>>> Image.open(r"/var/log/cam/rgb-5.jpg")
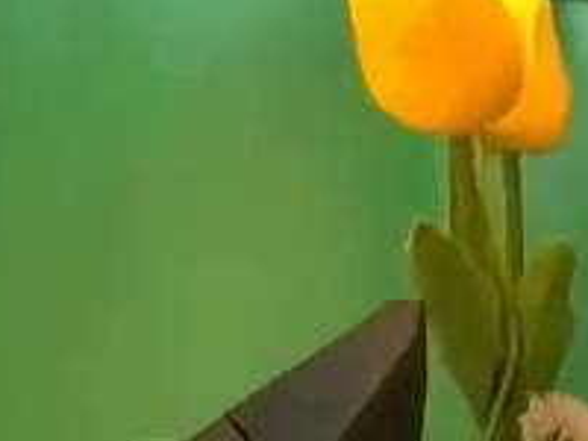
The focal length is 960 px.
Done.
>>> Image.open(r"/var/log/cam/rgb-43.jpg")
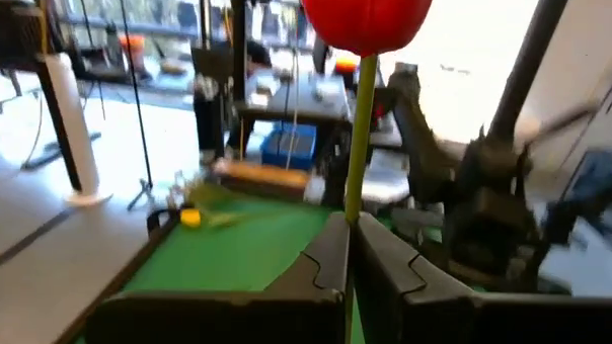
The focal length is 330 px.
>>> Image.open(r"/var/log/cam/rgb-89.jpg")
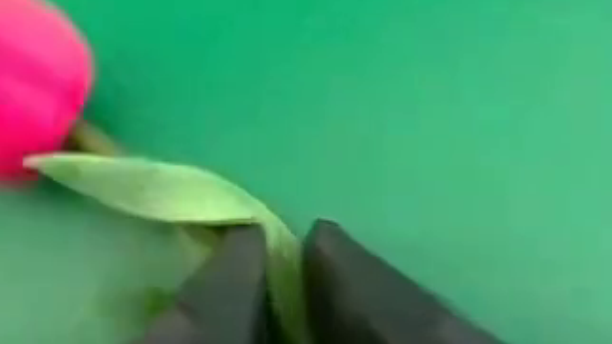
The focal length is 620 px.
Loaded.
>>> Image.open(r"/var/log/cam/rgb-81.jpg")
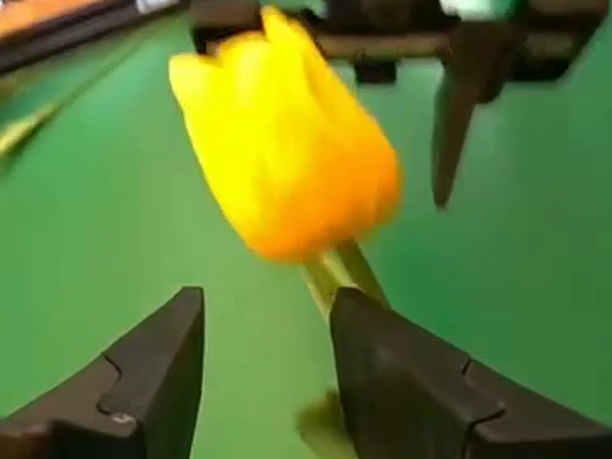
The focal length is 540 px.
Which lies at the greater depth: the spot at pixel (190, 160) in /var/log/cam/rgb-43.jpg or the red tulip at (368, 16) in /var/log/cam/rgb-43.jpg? the spot at pixel (190, 160) in /var/log/cam/rgb-43.jpg
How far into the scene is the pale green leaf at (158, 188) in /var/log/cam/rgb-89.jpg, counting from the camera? 9.6 centimetres
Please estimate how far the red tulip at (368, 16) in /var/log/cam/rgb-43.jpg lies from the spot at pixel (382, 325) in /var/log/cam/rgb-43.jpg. 7.4 centimetres
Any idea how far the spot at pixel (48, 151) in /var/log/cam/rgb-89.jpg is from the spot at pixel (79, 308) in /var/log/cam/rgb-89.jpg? 2.6 centimetres
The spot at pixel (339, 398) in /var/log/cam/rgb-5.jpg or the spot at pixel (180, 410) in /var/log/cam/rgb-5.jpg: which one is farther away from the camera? the spot at pixel (180, 410) in /var/log/cam/rgb-5.jpg
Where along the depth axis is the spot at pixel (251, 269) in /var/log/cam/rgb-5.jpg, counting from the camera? 57.7 centimetres
